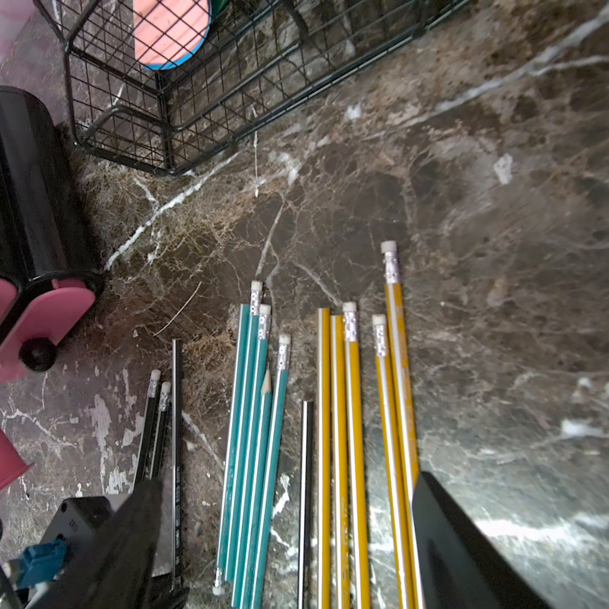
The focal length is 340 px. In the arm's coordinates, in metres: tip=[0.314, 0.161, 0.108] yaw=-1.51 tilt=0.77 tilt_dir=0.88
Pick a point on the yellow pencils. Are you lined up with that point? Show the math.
Yellow pencils: pixel (341, 422)
Spot straight below the gripper: (384, 421)
Gap right in the picture ≈ -0.022 m
Gap up in the picture ≈ -0.005 m
Picture right, in the arm's axes = (cos(yaw), sin(yaw)) = (cos(-1.51), sin(-1.51)) = (0.061, -0.998)
Picture up, in the arm's axes = (-sin(yaw), cos(yaw)) = (0.998, 0.061)
Move = gap right · picture right + gap up · picture up = -0.022 · (0.061, -0.998) + (-0.005) · (0.998, 0.061) = (-0.006, 0.022) m
New position = tip + move = (0.314, 0.161) + (-0.006, 0.022) = (0.308, 0.183) m
Distance to move = √((-0.006)² + 0.022²) = 0.023 m
Lined up (within 0.02 m)? 0.023 ≥ 0.02, so no
